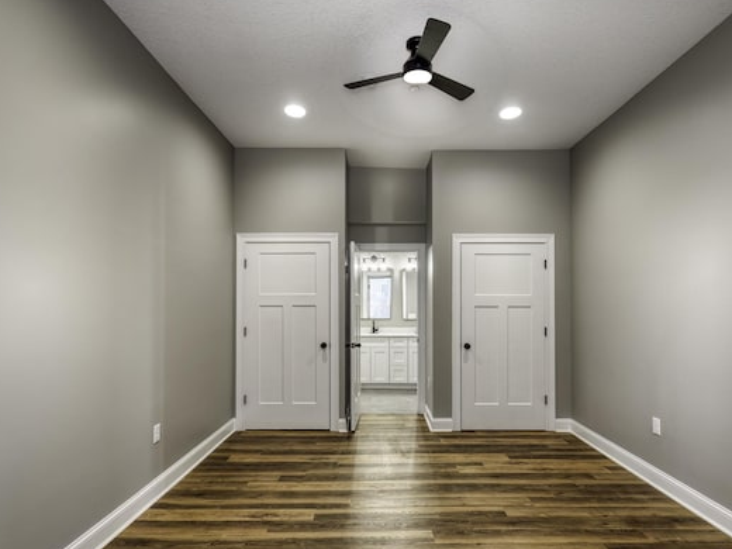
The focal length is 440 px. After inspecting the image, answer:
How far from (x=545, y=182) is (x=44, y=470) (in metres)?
4.42

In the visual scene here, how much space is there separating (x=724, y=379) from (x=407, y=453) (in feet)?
7.36

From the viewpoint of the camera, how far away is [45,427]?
1910 millimetres

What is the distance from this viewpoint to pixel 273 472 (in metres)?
3.27

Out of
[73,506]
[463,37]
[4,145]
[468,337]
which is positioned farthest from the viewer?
[468,337]

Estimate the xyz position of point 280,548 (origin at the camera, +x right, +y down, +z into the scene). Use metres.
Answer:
(-0.44, 1.41, 2.24)

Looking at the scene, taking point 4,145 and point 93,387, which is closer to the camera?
point 4,145

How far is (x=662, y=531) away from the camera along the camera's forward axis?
236 cm

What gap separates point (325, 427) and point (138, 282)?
240 cm

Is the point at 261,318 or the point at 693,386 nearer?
the point at 693,386

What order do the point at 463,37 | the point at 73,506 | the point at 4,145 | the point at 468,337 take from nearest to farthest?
the point at 4,145 → the point at 73,506 → the point at 463,37 → the point at 468,337

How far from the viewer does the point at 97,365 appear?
2.25 meters

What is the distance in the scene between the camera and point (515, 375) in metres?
4.29

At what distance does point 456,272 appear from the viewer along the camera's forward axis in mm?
4330

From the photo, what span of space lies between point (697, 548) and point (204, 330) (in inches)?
137

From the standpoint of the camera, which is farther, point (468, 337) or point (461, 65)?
point (468, 337)

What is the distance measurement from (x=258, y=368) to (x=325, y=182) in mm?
1952

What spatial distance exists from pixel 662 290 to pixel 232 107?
3436 mm

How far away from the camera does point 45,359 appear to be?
192cm

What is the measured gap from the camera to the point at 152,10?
2.40m

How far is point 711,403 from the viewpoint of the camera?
8.20ft

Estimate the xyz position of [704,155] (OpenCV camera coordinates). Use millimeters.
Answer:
(2005, -702, 2582)

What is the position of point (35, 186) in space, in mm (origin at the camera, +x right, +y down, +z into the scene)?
(-1388, -369, 1880)
